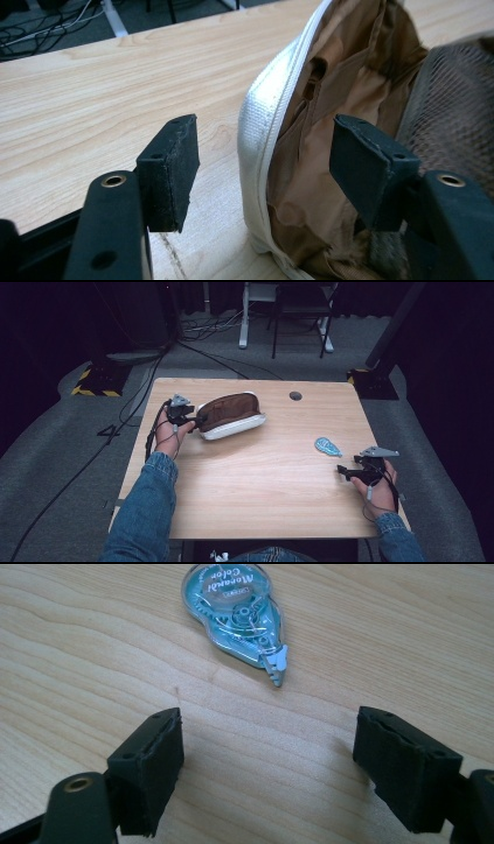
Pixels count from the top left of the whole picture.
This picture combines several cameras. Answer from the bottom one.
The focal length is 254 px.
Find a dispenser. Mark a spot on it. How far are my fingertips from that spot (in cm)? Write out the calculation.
Where the fingertips would meet: pixel (266, 719), depth ≈ 11.2 cm
Dispenser: pixel (236, 613), depth ≈ 13.2 cm
Ahead = object depth − fingertip depth = 13.2 − 11.2 = 2.0 cm
Right of the fingertips ≈ -1.4 cm
Down from the fingertips ≈ -5.4 cm
Total distance = √(ahead² + right² + down²) = √(2.0² + (-1.4)² + (-5.4)²) = 5.9 cm
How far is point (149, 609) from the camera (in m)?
0.151
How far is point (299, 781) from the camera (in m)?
0.102
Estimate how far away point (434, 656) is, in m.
0.134
